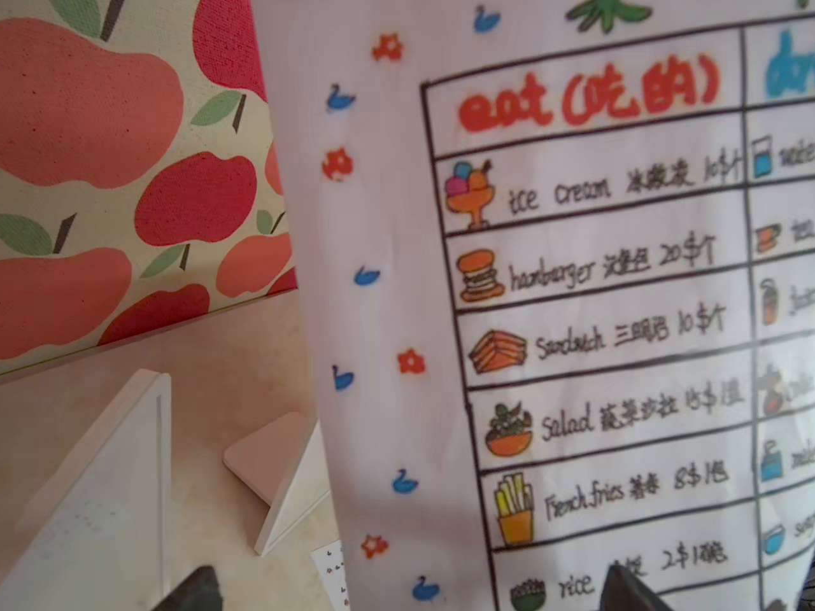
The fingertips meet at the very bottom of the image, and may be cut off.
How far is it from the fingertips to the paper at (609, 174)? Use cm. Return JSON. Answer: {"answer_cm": 9.8}
